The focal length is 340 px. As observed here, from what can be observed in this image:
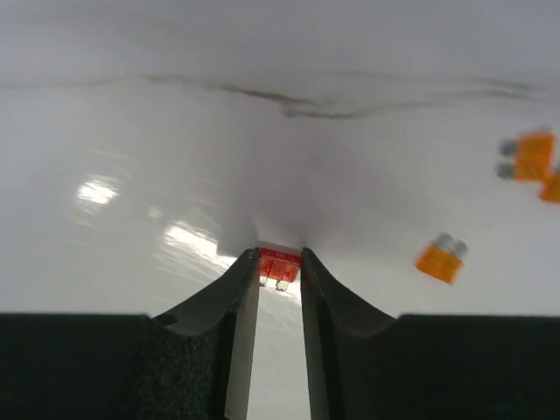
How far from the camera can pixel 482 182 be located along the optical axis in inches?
5.61

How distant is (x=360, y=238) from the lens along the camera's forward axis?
15.1cm

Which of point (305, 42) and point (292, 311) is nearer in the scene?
point (305, 42)

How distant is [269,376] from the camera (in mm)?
182

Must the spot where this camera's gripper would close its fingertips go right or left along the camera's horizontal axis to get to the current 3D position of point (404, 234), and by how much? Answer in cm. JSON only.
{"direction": "right", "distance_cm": 6.1}

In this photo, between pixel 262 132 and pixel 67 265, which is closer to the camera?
pixel 262 132

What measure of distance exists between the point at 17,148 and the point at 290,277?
0.12 m

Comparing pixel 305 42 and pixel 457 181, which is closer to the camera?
pixel 305 42

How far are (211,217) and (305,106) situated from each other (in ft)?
0.19

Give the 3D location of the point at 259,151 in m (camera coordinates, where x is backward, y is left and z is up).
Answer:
(-0.134, 0.008, 0.023)

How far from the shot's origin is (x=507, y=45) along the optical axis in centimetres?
12.2

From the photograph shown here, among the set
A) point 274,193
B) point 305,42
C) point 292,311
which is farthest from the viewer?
point 292,311

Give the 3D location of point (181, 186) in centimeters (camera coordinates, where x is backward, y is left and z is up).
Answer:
(-13.9, 4.0, 1.0)

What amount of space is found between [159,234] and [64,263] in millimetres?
47

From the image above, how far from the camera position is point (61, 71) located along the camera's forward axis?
12.0 cm

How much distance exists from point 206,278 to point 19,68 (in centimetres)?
10.7

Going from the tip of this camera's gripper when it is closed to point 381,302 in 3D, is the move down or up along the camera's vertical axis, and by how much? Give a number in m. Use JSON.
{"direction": "down", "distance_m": 0.026}

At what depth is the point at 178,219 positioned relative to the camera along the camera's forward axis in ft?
0.47

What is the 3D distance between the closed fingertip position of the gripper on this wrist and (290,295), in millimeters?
27

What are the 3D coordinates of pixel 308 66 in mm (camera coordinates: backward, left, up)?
(-122, -10, 52)

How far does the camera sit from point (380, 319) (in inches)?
2.89

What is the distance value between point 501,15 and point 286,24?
75 millimetres

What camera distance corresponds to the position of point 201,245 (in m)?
0.15

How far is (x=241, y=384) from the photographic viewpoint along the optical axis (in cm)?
9.8

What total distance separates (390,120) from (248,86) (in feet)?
0.18

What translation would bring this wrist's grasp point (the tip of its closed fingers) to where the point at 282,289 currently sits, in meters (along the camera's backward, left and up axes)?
(-0.010, -0.007, -0.018)

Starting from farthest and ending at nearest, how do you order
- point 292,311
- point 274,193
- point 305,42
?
point 292,311 → point 274,193 → point 305,42
